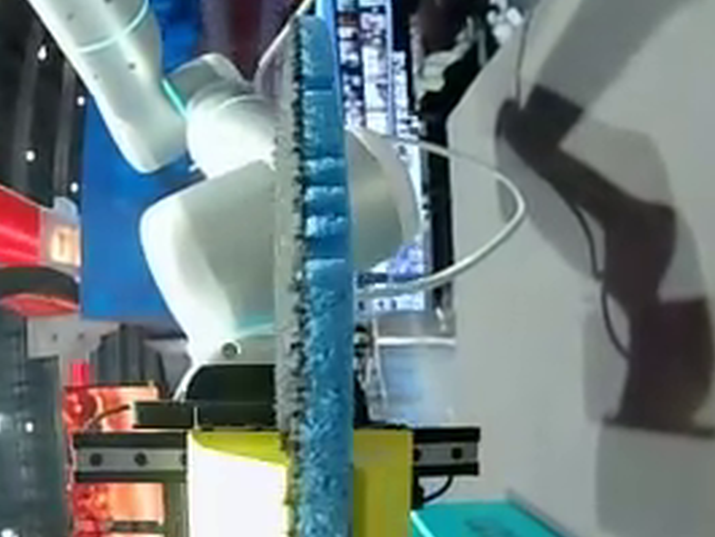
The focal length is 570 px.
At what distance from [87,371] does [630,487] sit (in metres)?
7.293

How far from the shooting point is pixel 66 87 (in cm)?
719.0

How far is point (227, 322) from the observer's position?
11.50 inches

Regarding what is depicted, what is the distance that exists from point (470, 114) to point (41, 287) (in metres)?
6.272

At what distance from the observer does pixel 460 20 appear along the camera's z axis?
3104mm

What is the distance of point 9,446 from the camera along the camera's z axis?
18.676 ft

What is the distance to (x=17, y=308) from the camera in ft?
19.427

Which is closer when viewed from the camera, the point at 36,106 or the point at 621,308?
the point at 621,308

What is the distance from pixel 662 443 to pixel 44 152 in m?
7.939

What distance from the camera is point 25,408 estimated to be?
20.286 ft

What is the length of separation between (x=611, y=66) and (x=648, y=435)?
1.081ft

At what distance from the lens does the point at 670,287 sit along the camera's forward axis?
394 millimetres

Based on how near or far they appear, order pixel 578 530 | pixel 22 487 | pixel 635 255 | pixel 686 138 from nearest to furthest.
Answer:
1. pixel 686 138
2. pixel 635 255
3. pixel 578 530
4. pixel 22 487

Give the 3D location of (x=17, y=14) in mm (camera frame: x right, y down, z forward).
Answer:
(-4239, -3648, 6023)

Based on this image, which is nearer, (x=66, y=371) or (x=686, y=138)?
(x=686, y=138)

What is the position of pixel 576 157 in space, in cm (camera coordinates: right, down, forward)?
(22.0, -12.2, 55.1)

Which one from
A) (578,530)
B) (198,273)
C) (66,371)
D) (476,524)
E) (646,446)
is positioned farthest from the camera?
(66,371)

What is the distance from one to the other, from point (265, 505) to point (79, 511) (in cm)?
755.6

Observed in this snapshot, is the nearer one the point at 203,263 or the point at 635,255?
the point at 203,263

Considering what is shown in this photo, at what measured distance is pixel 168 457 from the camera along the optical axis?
0.536ft

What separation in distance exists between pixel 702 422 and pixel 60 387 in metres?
7.424

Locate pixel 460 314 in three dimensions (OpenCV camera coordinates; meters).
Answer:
(0.171, 0.073, 0.946)

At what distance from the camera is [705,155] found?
352 millimetres
